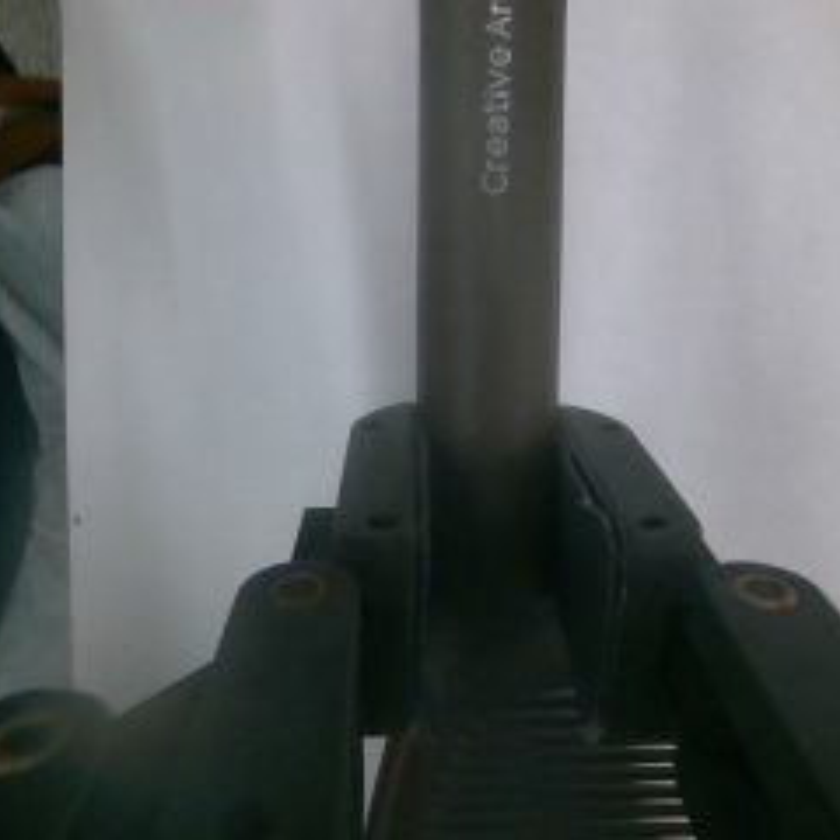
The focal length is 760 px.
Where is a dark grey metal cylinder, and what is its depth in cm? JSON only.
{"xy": [491, 40], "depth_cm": 7.5}
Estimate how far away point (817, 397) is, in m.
0.17
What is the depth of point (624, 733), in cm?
7.5
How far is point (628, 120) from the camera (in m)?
0.19
